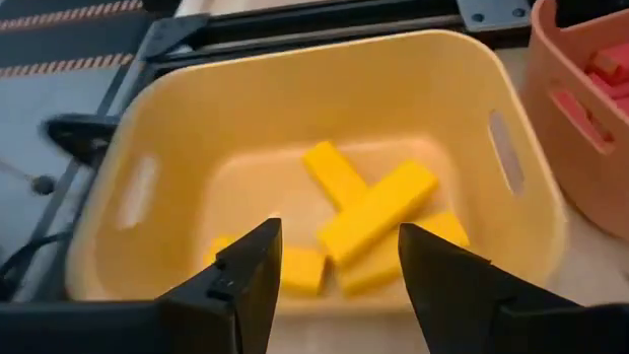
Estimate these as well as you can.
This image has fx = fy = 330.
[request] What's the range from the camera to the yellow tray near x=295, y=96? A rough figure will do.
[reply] 0.22 m
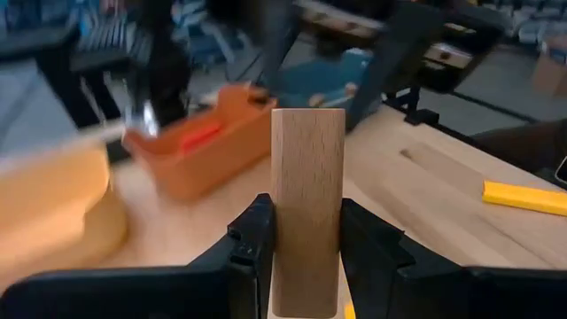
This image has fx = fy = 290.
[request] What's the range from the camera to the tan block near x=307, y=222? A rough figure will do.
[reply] 0.09 m
